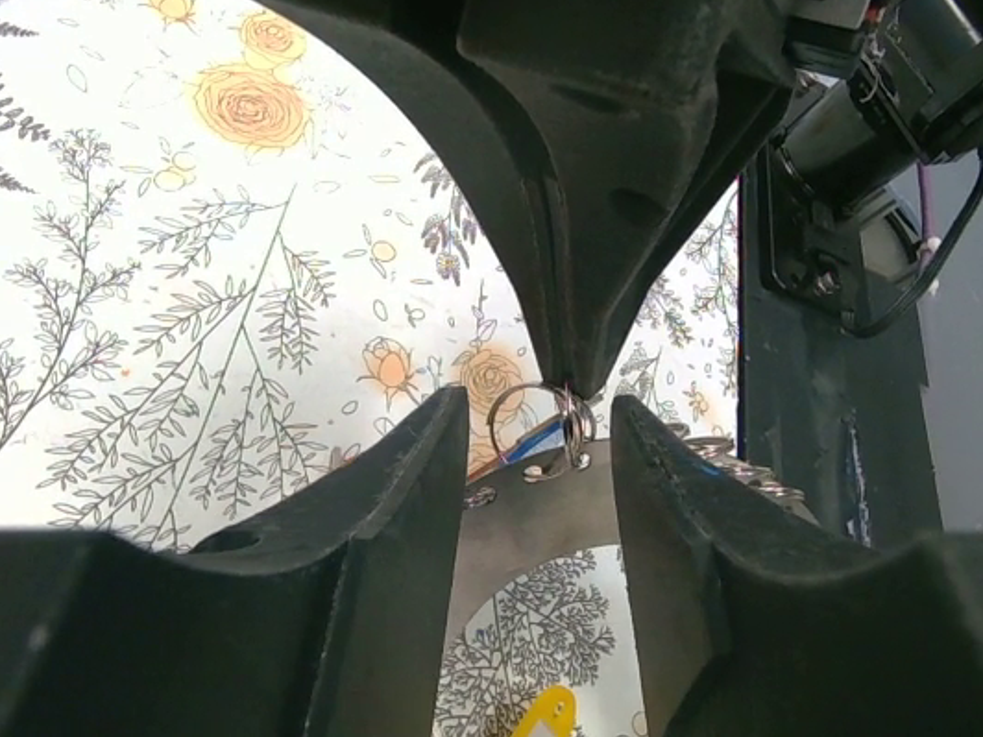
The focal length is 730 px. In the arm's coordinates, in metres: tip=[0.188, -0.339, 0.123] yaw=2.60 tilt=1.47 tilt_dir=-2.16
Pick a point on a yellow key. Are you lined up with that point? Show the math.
Yellow key: at (555, 702)
Spot straight below the gripper: (537, 399)
Error right in the image ~ 0.056 m
Error up in the image ~ -0.045 m
Image right, in the arm's axes = (cos(yaw), sin(yaw)) = (cos(2.60), sin(2.60)) = (-0.857, 0.516)
Image up, in the arm's axes = (-sin(yaw), cos(yaw)) = (-0.516, -0.857)
Move = error right * image right + error up * image up = 0.056 * (-0.857, 0.516) + (-0.045) * (-0.516, -0.857) = (-0.025, 0.067) m
Goal = tip + move = (0.188, -0.339) + (-0.025, 0.067) = (0.163, -0.272) m
Distance to move = sqrt((-0.025)**2 + 0.067**2) = 0.072 m
Lined up (within 0.02 m)? 0.072 >= 0.02, so no
